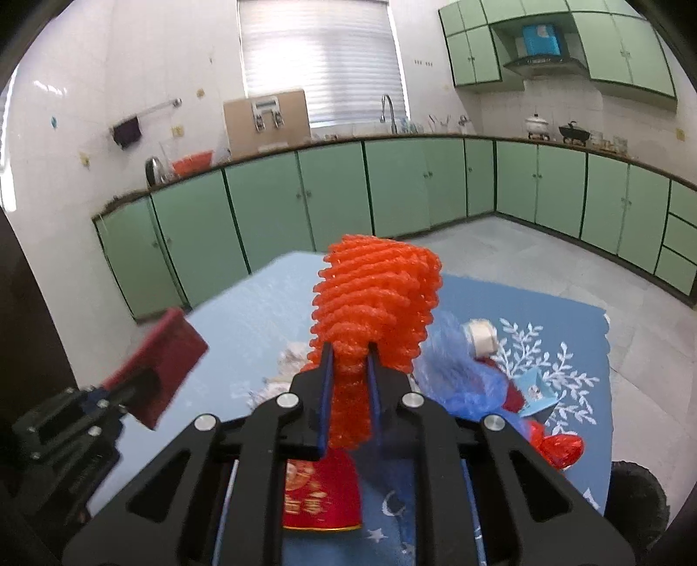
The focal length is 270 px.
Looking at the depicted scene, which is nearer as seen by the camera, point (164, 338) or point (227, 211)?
point (164, 338)

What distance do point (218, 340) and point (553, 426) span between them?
0.40 meters

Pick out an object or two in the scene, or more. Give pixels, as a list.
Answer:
- orange knitted foam fruit net (374, 296)

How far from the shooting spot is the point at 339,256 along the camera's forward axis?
14.9 cm

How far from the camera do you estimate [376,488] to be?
154 mm

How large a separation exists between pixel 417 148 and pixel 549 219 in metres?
1.21

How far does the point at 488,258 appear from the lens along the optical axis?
1.48 meters

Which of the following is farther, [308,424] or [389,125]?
[389,125]

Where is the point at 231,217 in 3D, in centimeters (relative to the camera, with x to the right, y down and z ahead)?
(-66.4, -37.8, 135.7)

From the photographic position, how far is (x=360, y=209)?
1672mm

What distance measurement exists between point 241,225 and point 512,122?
8.870 ft

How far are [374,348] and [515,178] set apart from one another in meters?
2.41

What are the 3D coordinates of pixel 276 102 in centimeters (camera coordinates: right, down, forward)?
(-46.4, -115.5, 135.1)

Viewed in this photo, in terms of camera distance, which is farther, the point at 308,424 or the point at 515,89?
the point at 515,89

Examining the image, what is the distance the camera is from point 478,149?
1.84 meters

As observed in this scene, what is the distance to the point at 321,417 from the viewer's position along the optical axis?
71 millimetres

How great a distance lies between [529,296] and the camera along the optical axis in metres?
0.32

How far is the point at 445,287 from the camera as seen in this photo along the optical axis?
37.3 cm
